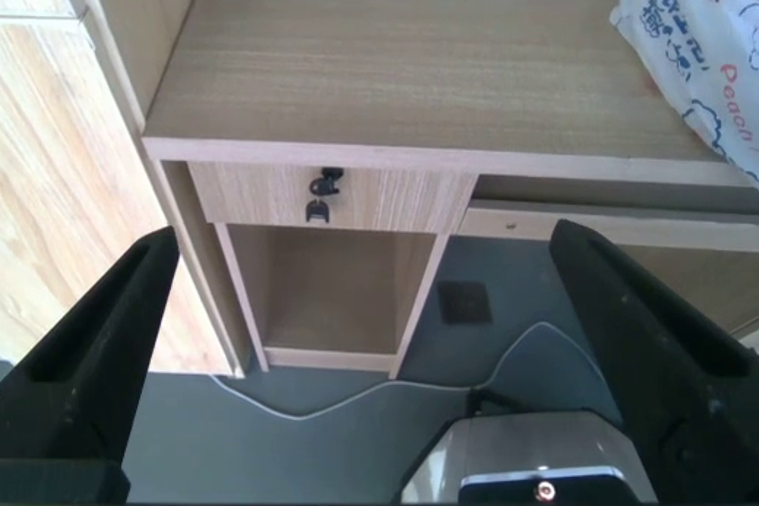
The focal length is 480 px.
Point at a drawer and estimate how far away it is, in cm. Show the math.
Position in the image: (253, 193)
Opposite edges: (198, 192), (467, 203)
Size in the image = sqrt((467 - 198)**2 + (203 - 192)**2) = 269 px
Physical size ~ 28.3 cm
Distance from the camera = focal length * physical size / size in the image = 480 * 28.3 / 269 = 50.5 cm
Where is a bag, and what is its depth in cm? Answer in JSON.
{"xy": [705, 32], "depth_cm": 38.9}
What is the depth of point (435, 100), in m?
0.456
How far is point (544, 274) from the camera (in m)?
1.165
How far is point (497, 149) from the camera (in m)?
0.422
